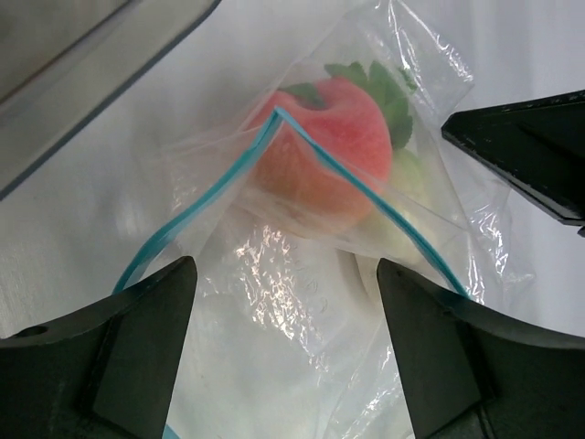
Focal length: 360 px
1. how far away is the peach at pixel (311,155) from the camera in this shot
approximately 17.0 cm
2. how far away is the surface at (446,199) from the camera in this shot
approximately 29.4 cm
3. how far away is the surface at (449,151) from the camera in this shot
approximately 29.4 cm
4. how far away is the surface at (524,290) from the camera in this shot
approximately 37.6 cm
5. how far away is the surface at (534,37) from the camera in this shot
approximately 35.8 cm
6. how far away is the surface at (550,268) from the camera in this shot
approximately 40.8 cm
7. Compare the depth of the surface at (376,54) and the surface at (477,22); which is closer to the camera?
the surface at (376,54)
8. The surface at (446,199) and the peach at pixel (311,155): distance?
approximately 17.2 cm
